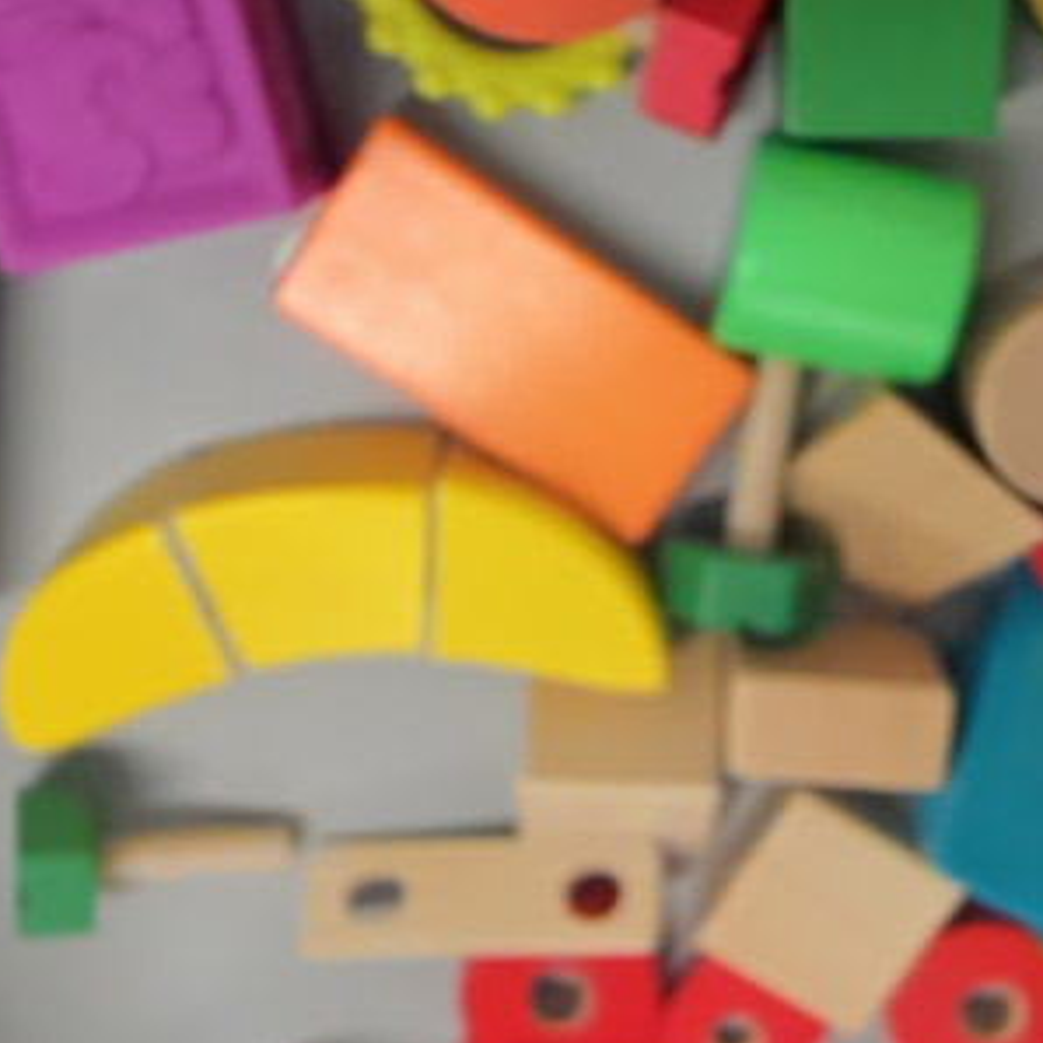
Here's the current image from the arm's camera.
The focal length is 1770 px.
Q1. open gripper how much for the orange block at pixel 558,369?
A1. 4.6 centimeters

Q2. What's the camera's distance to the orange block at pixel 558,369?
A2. 36.2 centimeters

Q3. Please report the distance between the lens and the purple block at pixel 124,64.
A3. 31.5 centimeters

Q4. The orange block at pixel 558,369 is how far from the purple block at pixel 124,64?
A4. 10.0 centimeters

